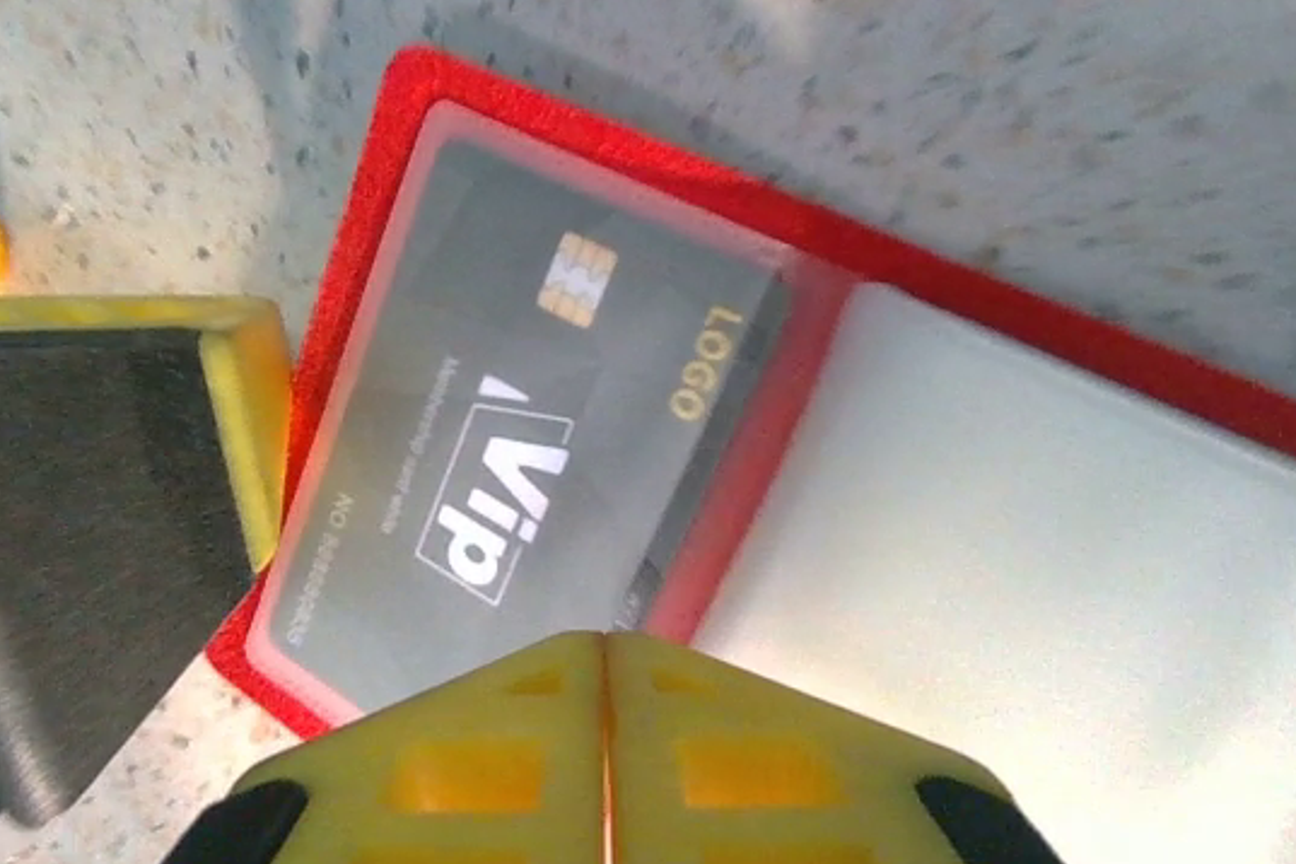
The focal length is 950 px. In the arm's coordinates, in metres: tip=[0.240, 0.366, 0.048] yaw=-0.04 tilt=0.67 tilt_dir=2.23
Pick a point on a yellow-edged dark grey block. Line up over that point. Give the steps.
Yellow-edged dark grey block: at (59, 515)
Where the gripper would land: (719, 606)
Gap right in the picture ≈ -0.054 m
Gap up in the picture ≈ 0.016 m
Picture right, in the arm's axes = (cos(yaw), sin(yaw)) = (cos(-0.04), sin(-0.04)) = (0.999, -0.040)
Picture up, in the arm's axes = (-sin(yaw), cos(yaw)) = (0.040, 0.999)
Move = gap right * picture right + gap up * picture up = -0.054 * (0.999, -0.040) + 0.016 * (0.040, 0.999) = (-0.053, 0.018) m
Target = tip + move = (0.240, 0.366) + (-0.053, 0.018) = (0.187, 0.384) m
Distance to move = sqrt((-0.053)^2 + 0.018^2) = 0.056 m
Lined up before moving (within 0.02 m)? 0.056 >= 0.02, so no
